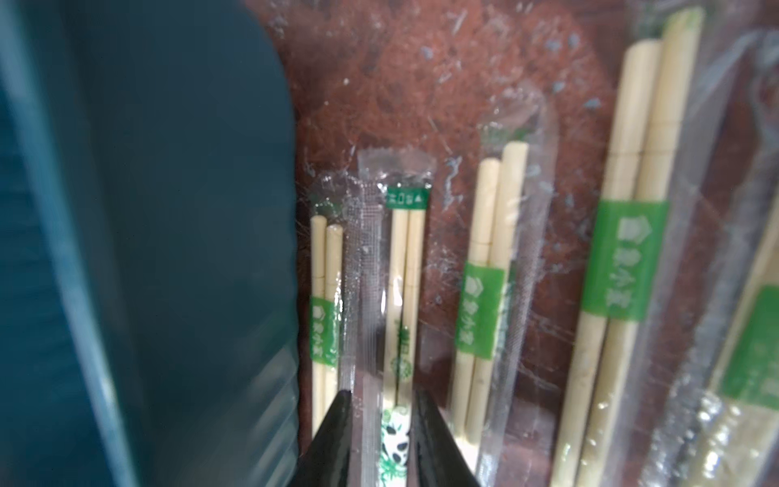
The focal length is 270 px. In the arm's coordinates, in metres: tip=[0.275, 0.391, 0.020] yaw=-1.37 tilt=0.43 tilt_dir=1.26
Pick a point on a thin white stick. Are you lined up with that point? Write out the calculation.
Thin white stick: at (685, 22)
Going straight down, the gripper lands at: (387, 392)
Gap right in the picture ≈ 0.061 m
Gap up in the picture ≈ 0.100 m
Picture right, in the arm's axes = (cos(yaw), sin(yaw)) = (cos(-1.37), sin(-1.37)) = (0.199, -0.980)
Picture up, in the arm's axes = (-sin(yaw), cos(yaw)) = (0.980, 0.199)
Move = gap right · picture right + gap up · picture up = 0.061 · (0.199, -0.980) + 0.100 · (0.980, 0.199) = (0.110, -0.040) m
Target = tip + move = (0.275, 0.391) + (0.110, -0.040) = (0.385, 0.351) m
Length of the move = √(0.110² + (-0.040)²) = 0.117 m
Lined up (within 0.02 m)? 0.117 ≥ 0.02, so no
